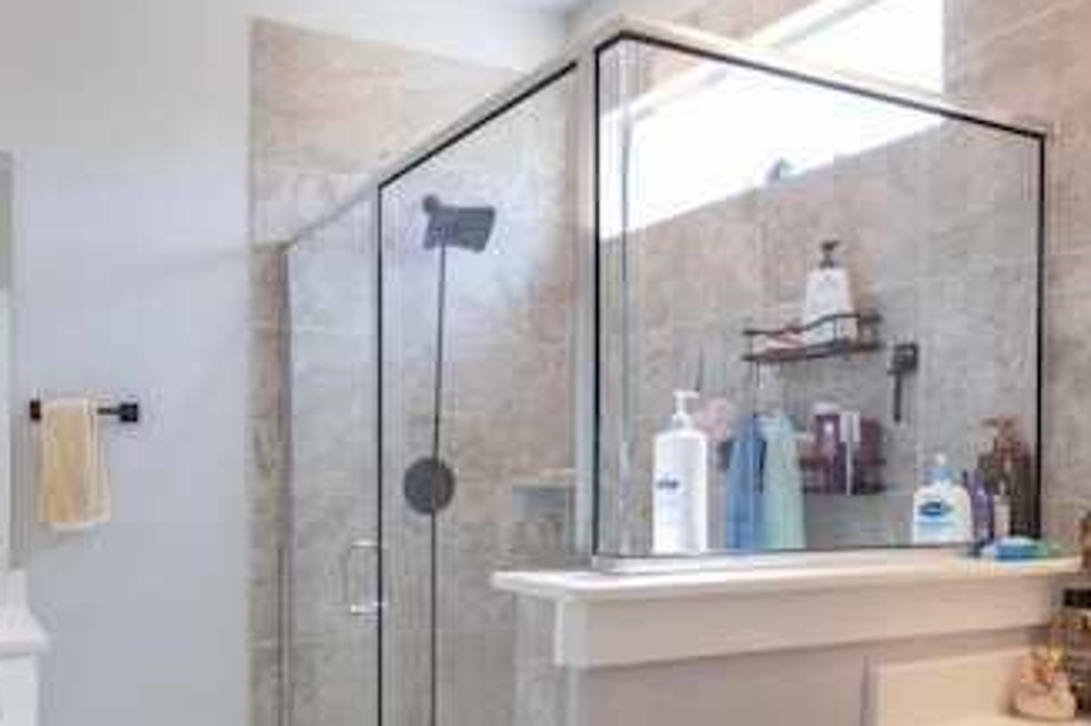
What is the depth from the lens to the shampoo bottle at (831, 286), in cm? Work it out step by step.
Opposite edges: (822, 240), (835, 344)
Real span parallel to the image plane ≈ 22.5 cm
Span in pixels = √((835 − 822)² + (344 − 240)²) = 105 px
Focal length ≈ 970 px
Distance = focal length × real span ÷ span in pixels = 970 × 22.5 ÷ 105 = 207.9 cm
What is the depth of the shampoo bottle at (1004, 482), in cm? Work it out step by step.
Opposite edges: (1000, 415), (1013, 535)
Real span parallel to the image plane ≈ 22.0 cm
Span in pixels = √((1013 − 1000)² + (535 − 415)²) = 121 px
Distance = focal length × real span ÷ span in pixels = 970 × 22.0 ÷ 121 = 176.4 cm
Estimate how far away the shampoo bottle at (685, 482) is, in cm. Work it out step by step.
Opposite edges: (681, 390), (681, 555)
Real span parallel to the image plane ≈ 28.0 cm
Span in pixels = 555 − 390 = 165 px
Distance = focal length × real span ÷ span in pixels = 970 × 28.0 ÷ 165 = 164.6 cm
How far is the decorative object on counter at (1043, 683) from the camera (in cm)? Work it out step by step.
Opposite edges: (1043, 645), (1043, 722)
Real span parallel to the image plane ≈ 12.8 cm
Span in pixels = 722 − 645 = 77 px
Distance = focal length × real span ÷ span in pixels = 970 × 12.8 ÷ 77 = 161.2 cm
